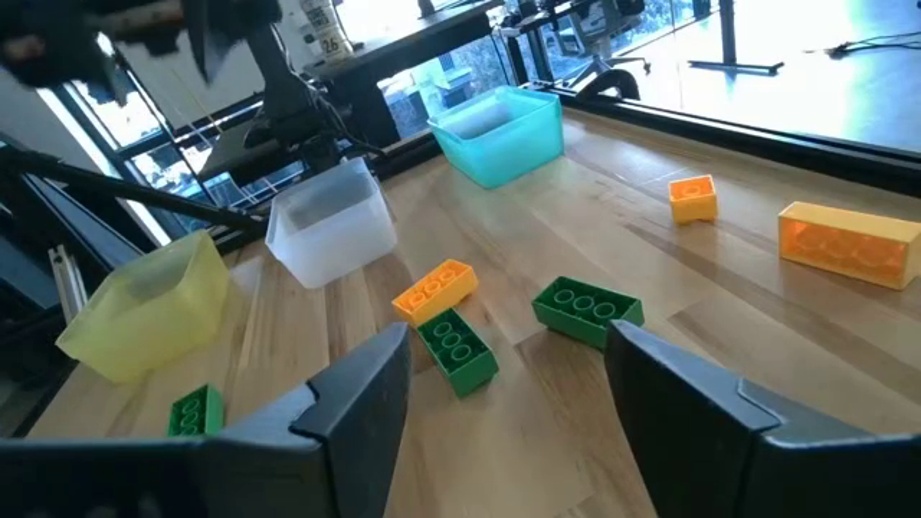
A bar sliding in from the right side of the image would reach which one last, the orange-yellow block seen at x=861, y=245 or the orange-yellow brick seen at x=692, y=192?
the orange-yellow brick
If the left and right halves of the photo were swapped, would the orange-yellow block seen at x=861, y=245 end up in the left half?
yes
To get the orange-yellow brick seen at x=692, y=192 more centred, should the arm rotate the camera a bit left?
no
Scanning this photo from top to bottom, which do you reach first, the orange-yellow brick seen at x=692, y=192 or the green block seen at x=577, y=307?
the orange-yellow brick
